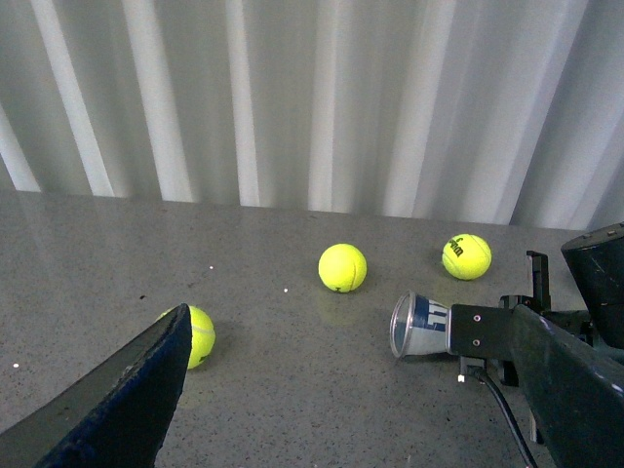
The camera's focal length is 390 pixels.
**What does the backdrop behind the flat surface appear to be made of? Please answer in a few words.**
Pale, draped fabric

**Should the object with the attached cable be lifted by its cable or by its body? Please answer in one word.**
Body

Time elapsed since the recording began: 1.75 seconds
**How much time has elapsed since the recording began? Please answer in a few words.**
1.75 seconds

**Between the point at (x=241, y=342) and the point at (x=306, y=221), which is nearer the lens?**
point at (x=241, y=342)

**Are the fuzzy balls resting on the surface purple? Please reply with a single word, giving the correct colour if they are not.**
Yellow

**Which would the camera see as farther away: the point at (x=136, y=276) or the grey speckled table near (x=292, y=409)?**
point at (x=136, y=276)

